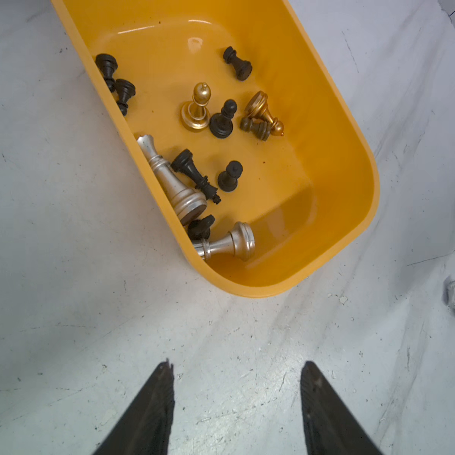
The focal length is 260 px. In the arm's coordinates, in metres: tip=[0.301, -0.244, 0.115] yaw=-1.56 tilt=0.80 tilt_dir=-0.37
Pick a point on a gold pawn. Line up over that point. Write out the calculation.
Gold pawn: pixel (194, 112)
Spot straight below the gripper: (180, 338)
Error right in the image ≈ 0.000 m
Error up in the image ≈ 0.160 m
Image right, in the arm's axes = (cos(yaw), sin(yaw)) = (cos(-1.56), sin(-1.56)) = (0.011, -1.000)
Image up, in the arm's axes = (-sin(yaw), cos(yaw)) = (1.000, 0.011)
Move = error right × image right + error up × image up = 0.000 × (0.011, -1.000) + 0.160 × (1.000, 0.011) = (0.160, 0.002) m
New position = tip + move = (0.301, -0.244) + (0.160, 0.002) = (0.461, -0.242) m
Length of the move = √(0.160² + 0.002²) = 0.160 m
Lined up before moving (within 0.02 m)? 0.160 ≥ 0.02, so no
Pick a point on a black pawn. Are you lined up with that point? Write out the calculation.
Black pawn: pixel (220, 124)
Spot straight below the gripper: (180, 338)
Error right in the image ≈ 0.022 m
Error up in the image ≈ 0.157 m
Image right, in the arm's axes = (cos(yaw), sin(yaw)) = (cos(-1.56), sin(-1.56)) = (0.011, -1.000)
Image up, in the arm's axes = (-sin(yaw), cos(yaw)) = (1.000, 0.011)
Move = error right × image right + error up × image up = 0.022 × (0.011, -1.000) + 0.157 × (1.000, 0.011) = (0.157, -0.020) m
New position = tip + move = (0.301, -0.244) + (0.157, -0.020) = (0.458, -0.264) m
Length of the move = √(0.157² + (-0.020)²) = 0.158 m
Lined up (within 0.02 m)? 0.158 ≥ 0.02, so no
